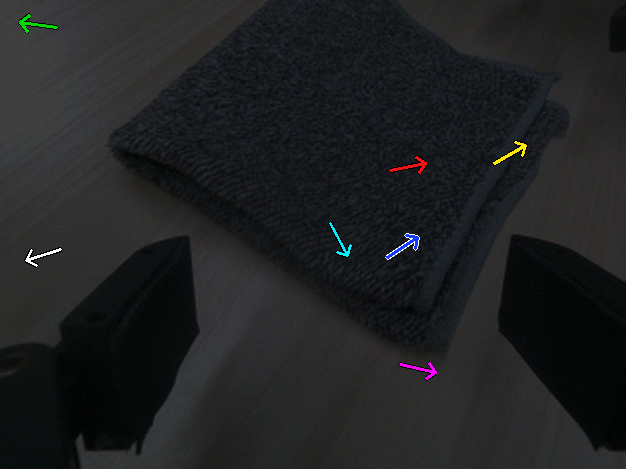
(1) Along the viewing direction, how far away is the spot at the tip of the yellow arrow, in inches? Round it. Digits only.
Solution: 8
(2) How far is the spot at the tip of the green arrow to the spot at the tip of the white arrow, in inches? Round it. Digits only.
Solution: 5
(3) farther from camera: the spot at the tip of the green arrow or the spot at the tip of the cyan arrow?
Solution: spot at the tip of the green arrow
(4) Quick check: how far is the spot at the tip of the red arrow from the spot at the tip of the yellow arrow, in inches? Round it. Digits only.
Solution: 2
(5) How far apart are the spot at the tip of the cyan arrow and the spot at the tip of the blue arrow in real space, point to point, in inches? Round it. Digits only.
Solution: 1
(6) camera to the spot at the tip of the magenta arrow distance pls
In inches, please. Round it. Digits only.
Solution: 6
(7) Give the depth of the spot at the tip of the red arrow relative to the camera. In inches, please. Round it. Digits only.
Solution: 7
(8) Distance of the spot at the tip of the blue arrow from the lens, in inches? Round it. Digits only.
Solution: 6
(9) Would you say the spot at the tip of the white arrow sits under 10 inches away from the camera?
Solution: yes
